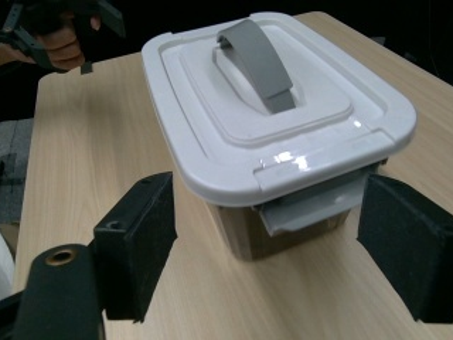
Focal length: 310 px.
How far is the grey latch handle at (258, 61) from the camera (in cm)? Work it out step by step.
True size ≈ 7.7 cm
Endpoints: (232, 27), (294, 106)
Size in pixels = √((294 - 232)² + (106 - 27)²) = 100 px
Depth = focal length · true size / size in pixels = 310 · 7.7 / 100 = 23.9 cm
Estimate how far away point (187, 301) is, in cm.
26.4
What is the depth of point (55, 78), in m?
0.560
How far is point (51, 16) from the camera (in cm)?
35.3
